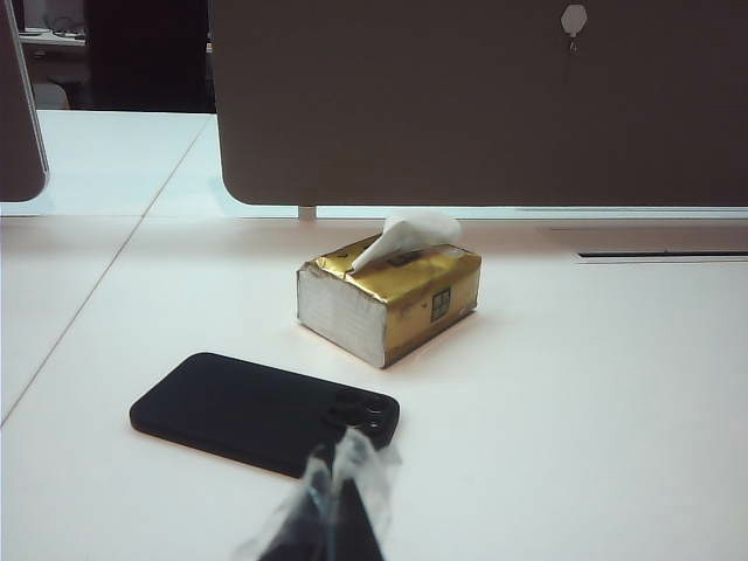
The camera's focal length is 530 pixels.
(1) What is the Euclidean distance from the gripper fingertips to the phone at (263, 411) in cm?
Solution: ~26.1 cm
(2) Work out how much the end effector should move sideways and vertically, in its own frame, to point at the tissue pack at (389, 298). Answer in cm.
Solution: right by 1.1 cm and down by 12.0 cm
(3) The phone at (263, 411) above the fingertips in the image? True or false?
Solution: true
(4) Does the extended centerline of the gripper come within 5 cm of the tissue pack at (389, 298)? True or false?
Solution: false
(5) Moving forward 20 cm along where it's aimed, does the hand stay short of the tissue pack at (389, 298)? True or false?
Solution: true
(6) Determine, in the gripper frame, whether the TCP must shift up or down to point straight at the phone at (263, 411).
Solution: down
